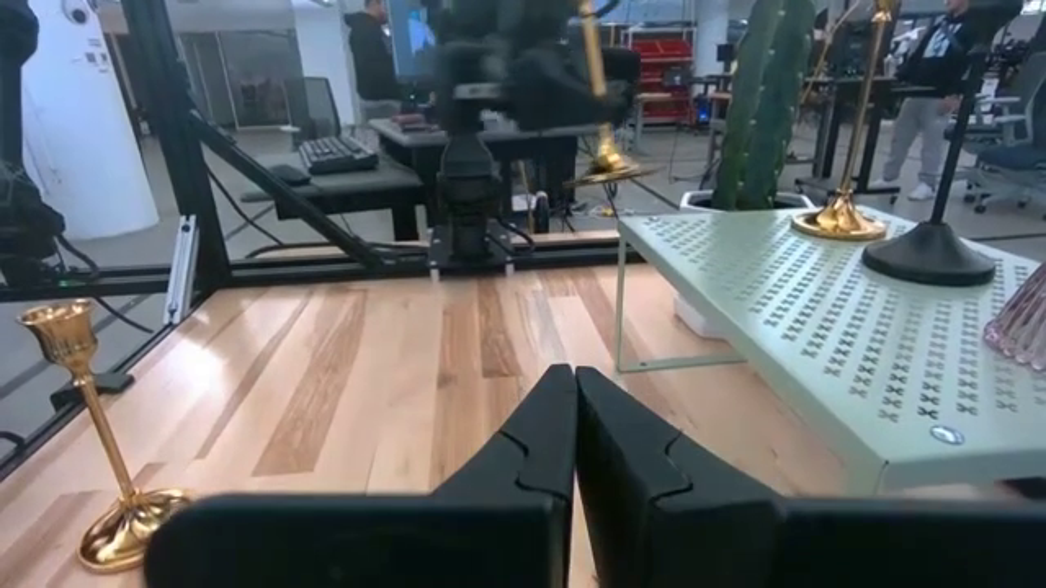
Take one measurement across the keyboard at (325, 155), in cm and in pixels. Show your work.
Physical size ≈ 15.7 cm
Endpoints: (301, 158), (370, 151)
Apparent size = √((370 − 301)² + (158 − 151)²) = 69 px
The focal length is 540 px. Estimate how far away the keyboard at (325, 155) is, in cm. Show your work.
Distance from the camera = focal length × physical size ÷ apparent size = 540 × 15.7 ÷ 69 = 122.9 cm
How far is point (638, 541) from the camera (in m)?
0.063
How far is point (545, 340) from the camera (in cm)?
58.0
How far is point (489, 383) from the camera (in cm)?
50.3
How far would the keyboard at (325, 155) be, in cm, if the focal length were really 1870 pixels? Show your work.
Distance from the camera = focal length × physical size ÷ apparent size = 1870 × 15.7 ÷ 69 = 425.5 cm
